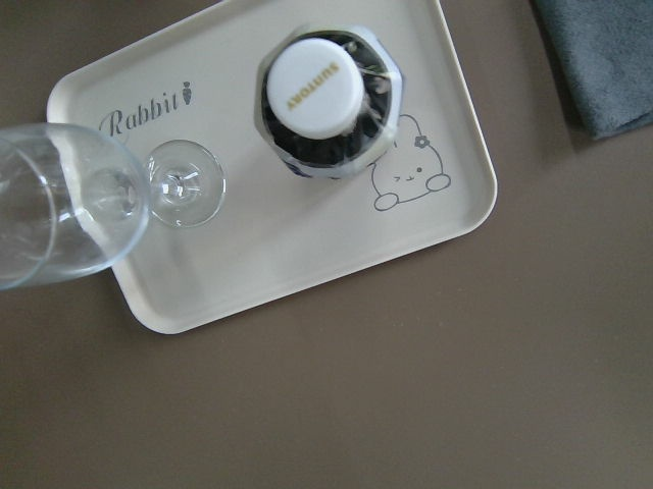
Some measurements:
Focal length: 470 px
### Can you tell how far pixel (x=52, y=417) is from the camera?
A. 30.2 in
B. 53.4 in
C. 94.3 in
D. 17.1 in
D. 17.1 in

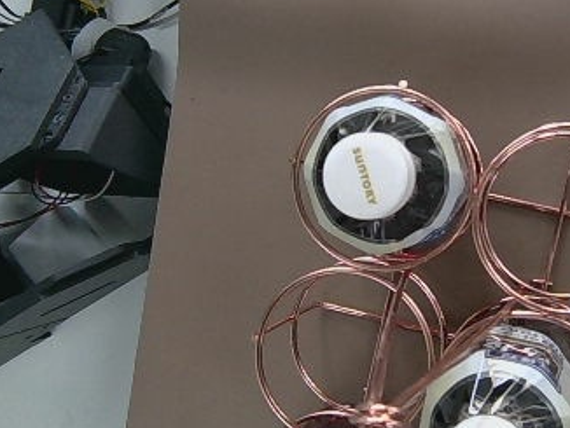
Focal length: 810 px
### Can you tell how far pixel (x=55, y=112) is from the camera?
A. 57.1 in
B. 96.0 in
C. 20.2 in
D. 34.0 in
C. 20.2 in

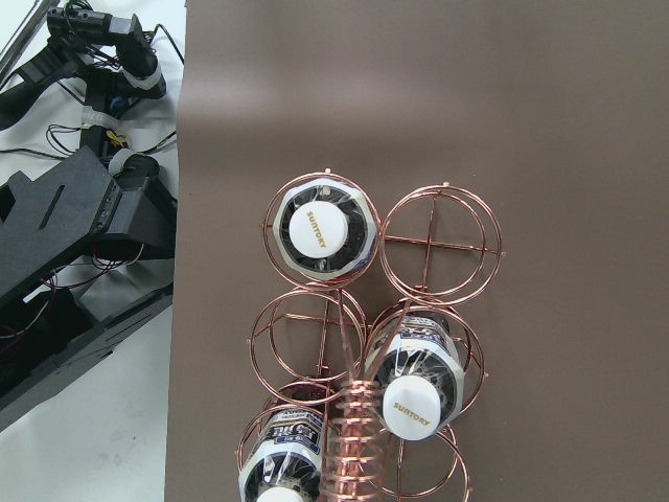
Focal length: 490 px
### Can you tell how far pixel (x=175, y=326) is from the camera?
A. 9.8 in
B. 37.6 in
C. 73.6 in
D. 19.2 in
D. 19.2 in

